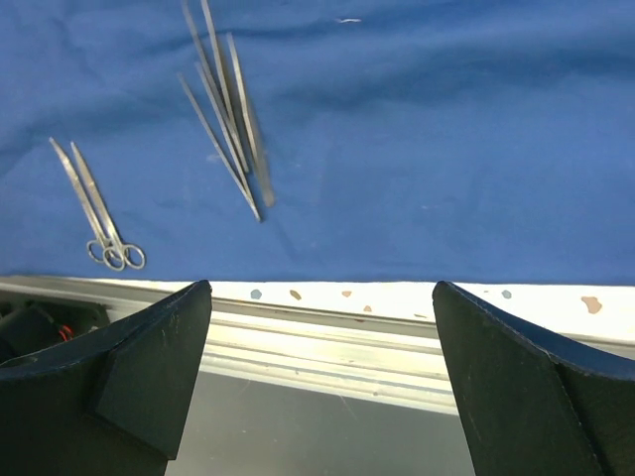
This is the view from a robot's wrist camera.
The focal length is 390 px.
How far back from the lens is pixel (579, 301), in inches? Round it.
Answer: 12 in
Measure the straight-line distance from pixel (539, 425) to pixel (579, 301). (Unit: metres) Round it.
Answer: 0.27 m
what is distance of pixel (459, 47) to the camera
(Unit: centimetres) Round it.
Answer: 23 cm
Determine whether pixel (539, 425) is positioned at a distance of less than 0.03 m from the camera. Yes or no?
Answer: no
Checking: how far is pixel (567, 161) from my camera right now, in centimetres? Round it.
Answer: 25 cm
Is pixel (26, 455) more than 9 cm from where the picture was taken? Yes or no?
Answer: no
